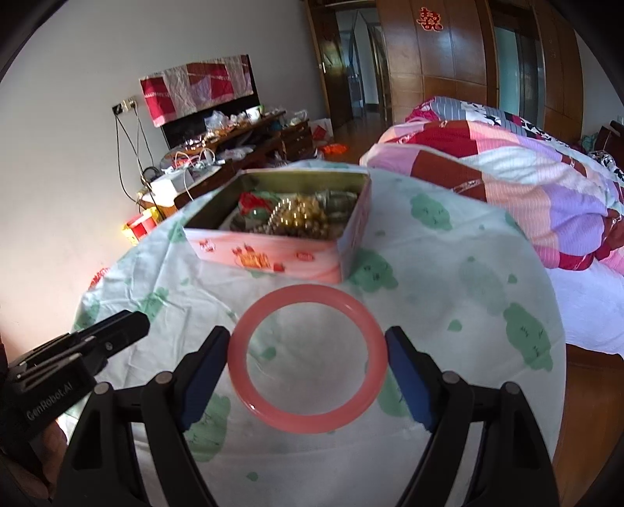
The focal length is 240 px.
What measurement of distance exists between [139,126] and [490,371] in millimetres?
1722

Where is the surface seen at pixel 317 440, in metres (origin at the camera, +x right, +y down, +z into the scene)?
(0.008, 0.110, 0.122)

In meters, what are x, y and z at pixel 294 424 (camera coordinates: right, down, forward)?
(-0.004, 0.065, 0.083)

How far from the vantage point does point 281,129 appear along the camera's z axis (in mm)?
1577

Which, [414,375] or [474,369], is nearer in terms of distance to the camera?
[414,375]

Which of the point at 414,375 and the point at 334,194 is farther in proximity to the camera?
the point at 334,194

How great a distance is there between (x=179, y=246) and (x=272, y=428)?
10.63 inches

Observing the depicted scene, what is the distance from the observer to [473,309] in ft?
0.520

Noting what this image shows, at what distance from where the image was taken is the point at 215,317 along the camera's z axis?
21.1 cm

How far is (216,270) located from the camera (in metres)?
0.260

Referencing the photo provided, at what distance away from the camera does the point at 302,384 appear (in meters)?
0.153

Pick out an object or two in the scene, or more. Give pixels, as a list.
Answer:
- pink bangle (307,359)

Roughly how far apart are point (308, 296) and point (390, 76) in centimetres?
309.8

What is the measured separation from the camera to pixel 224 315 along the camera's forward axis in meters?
0.211

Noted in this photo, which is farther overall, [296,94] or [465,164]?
[296,94]

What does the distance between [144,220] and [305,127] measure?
144.3cm

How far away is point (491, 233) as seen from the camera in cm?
20.3

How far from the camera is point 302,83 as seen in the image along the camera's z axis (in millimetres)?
2096
